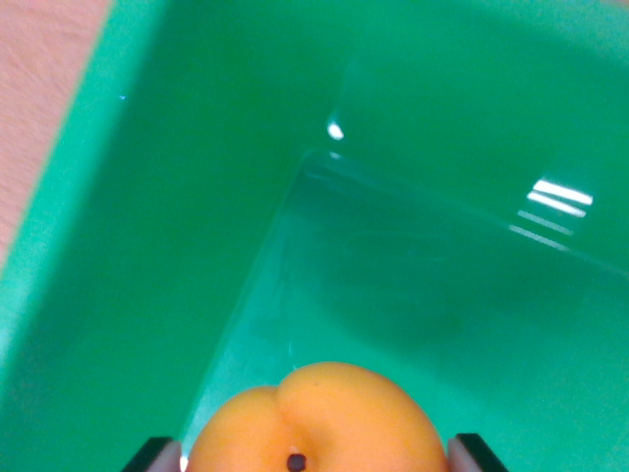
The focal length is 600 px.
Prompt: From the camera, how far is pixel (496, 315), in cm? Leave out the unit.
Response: 24.7

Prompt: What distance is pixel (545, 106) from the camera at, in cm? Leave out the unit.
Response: 15.4

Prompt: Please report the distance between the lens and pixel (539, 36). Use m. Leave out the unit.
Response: 0.126

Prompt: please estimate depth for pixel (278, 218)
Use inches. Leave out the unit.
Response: 9.9

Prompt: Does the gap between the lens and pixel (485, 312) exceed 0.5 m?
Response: No

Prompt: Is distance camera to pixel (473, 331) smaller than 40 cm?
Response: Yes

